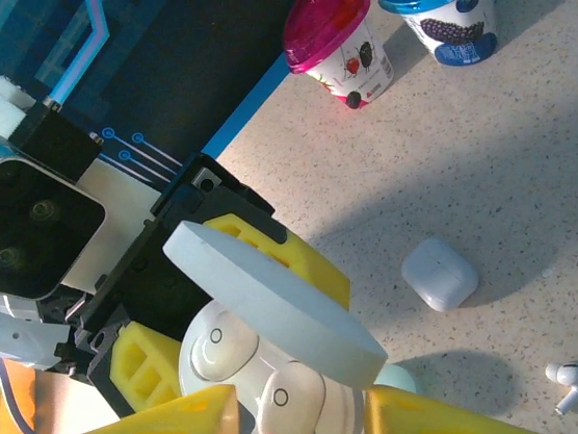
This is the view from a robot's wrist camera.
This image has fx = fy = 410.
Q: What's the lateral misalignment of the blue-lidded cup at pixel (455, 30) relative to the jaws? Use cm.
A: 13.9 cm right
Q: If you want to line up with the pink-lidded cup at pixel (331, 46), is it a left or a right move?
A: right
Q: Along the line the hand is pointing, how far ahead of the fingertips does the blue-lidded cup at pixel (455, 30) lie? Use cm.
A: about 33.9 cm
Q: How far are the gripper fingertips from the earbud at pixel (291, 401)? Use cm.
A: about 0.6 cm
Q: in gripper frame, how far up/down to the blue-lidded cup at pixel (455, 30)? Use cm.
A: 9.1 cm up
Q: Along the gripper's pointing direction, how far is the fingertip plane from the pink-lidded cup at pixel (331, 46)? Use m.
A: about 0.367 m
